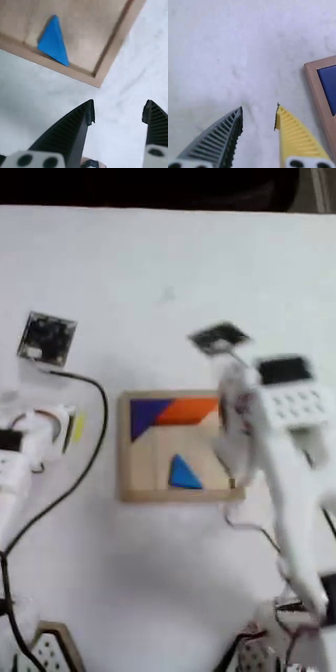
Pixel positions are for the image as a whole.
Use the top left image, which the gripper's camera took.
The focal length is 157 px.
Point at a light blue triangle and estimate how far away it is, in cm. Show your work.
Position in the image: (53, 42)
Opposite edges: (37, 46), (63, 40)
Size in pixels = sqrt((63 - 37)^2 + (46 - 40)^2) = 27 px
Real size: about 2.6 cm
Distance = focal length * real size / size in pixels = 157 * 2.6 / 27 = 15.1 cm
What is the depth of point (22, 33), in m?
0.152
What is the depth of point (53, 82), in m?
0.177
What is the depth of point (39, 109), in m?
0.194
